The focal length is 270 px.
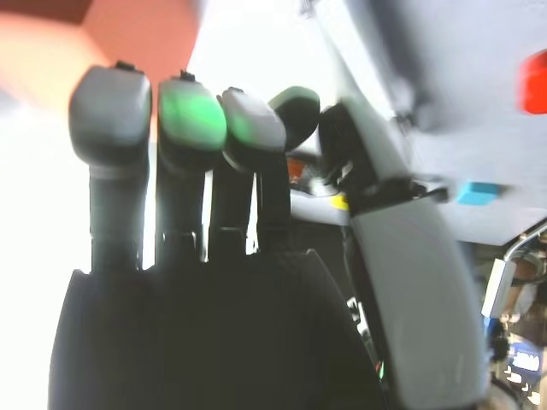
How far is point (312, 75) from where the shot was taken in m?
0.272

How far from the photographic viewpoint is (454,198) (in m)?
0.440

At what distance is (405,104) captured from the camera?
27.3 centimetres

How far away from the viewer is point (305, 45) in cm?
24.3

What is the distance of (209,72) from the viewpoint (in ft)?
0.985
